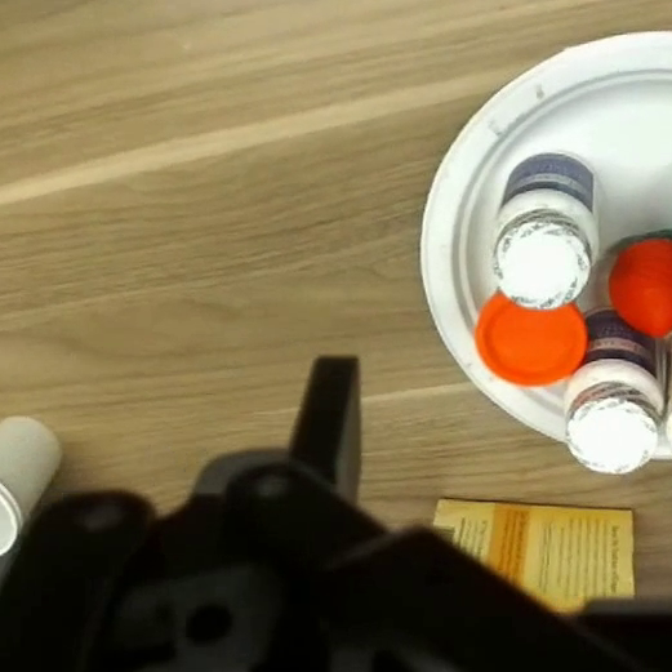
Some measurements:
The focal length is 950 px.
How much jaw opening does the white bottle near [544, 250] require in centimetres? Tell me briefly. The white bottle near [544, 250]: about 4.1 centimetres.
What depth does the camera see the white bottle near [544, 250] at in centimetres? Tell me briefly. It's 37.8 centimetres away.
Quick one: depth of the plate near [636, 96] in centimetres? Tell me briefly. I'd say 42.6 centimetres.
